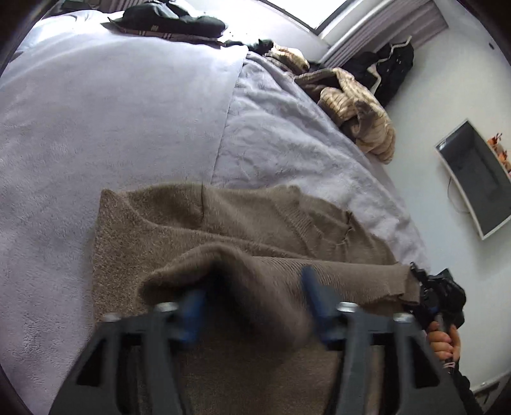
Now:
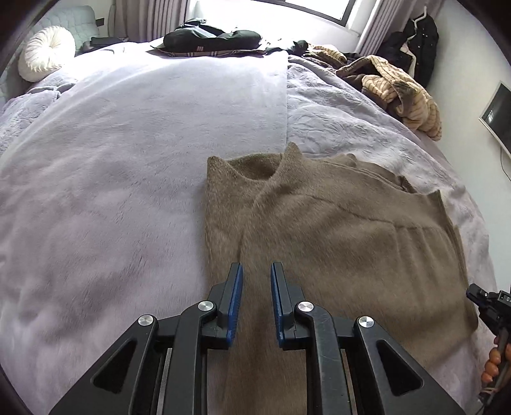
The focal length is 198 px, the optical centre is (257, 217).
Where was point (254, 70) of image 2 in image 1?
[203, 61]
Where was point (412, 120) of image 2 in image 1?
[366, 143]
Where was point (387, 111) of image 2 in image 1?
[341, 129]
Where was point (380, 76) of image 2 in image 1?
[342, 91]
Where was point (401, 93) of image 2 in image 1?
[362, 114]
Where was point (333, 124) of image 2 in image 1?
[279, 141]
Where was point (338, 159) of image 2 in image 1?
[277, 193]
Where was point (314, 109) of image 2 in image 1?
[259, 119]
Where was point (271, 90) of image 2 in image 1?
[214, 88]
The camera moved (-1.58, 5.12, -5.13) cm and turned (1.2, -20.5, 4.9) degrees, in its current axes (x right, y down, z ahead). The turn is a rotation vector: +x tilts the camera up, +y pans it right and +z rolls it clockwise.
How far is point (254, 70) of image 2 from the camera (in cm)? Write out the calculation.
In image 1: (203, 61)
Lens distortion: too large to triangulate
Depth: about 38.4 cm
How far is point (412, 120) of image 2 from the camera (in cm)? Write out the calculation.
In image 1: (366, 143)
Lens distortion: too large to triangulate
Depth: about 44.0 cm
